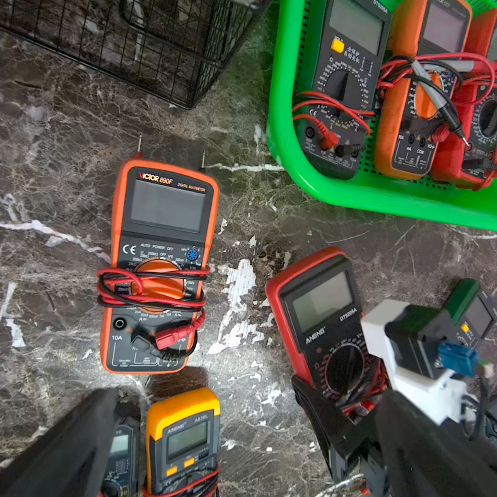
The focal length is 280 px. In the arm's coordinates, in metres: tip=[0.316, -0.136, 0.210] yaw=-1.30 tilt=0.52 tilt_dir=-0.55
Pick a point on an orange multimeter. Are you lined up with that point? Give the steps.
Orange multimeter: at (151, 297)
Going straight down, the gripper lands at: (177, 291)
Gap right in the image ≈ -0.020 m
Gap up in the image ≈ -0.001 m
Image right, in the arm's axes = (cos(yaw), sin(yaw)) = (cos(-1.30), sin(-1.30)) = (0.267, -0.964)
Image up, in the arm's axes = (-sin(yaw), cos(yaw)) = (0.964, 0.267)
Move = gap right × image right + gap up × image up = -0.020 × (0.267, -0.964) + (-0.001) × (0.964, 0.267) = (-0.006, 0.019) m
Target = tip + move = (0.316, -0.136) + (-0.006, 0.019) = (0.310, -0.117) m
Length of the move = √((-0.006)² + 0.019²) = 0.01992 m
Lined up (within 0.02 m)? 0.01992 < 0.02, so yes
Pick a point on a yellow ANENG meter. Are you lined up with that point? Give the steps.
Yellow ANENG meter: at (182, 430)
Going straight down, the gripper lands at: (177, 291)
Gap right in the image ≈ 0.003 m
Gap up in the image ≈ -0.127 m
Image right, in the arm's axes = (cos(yaw), sin(yaw)) = (cos(-1.30), sin(-1.30)) = (0.267, -0.964)
Image up, in the arm's axes = (-sin(yaw), cos(yaw)) = (0.964, 0.267)
Move = gap right × image right + gap up × image up = 0.003 × (0.267, -0.964) + (-0.127) × (0.964, 0.267) = (-0.122, -0.037) m
Target = tip + move = (0.316, -0.136) + (-0.122, -0.037) = (0.194, -0.173) m
Length of the move = √((-0.122)² + (-0.037)²) = 0.127 m
Lined up (within 0.02 m)? 0.127 ≥ 0.02, so no
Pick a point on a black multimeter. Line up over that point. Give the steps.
Black multimeter: at (342, 47)
Going straight down, the gripper lands at: (177, 291)
Gap right in the image ≈ 0.158 m
Gap up in the image ≈ 0.204 m
Image right, in the arm's axes = (cos(yaw), sin(yaw)) = (cos(-1.30), sin(-1.30)) = (0.267, -0.964)
Image up, in the arm's axes = (-sin(yaw), cos(yaw)) = (0.964, 0.267)
Move = gap right × image right + gap up × image up = 0.158 × (0.267, -0.964) + 0.204 × (0.964, 0.267) = (0.239, -0.098) m
Target = tip + move = (0.316, -0.136) + (0.239, -0.098) = (0.555, -0.234) m
Length of the move = √(0.239² + (-0.098)²) = 0.258 m
Lined up before the move (within 0.02 m)? 0.258 ≥ 0.02, so no
